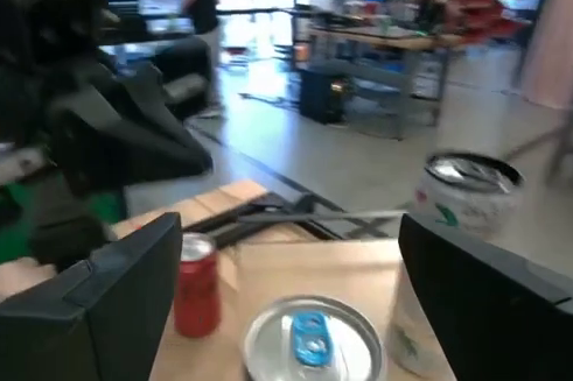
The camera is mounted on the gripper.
Q: Closer to the jaws, the red can at (198, 295) or is it the white can at (468, 189)?
A: white can
Q: distance from fingertips to the silver can at (312, 340)? [cm] Round it. Leave out the unit.
A: 6
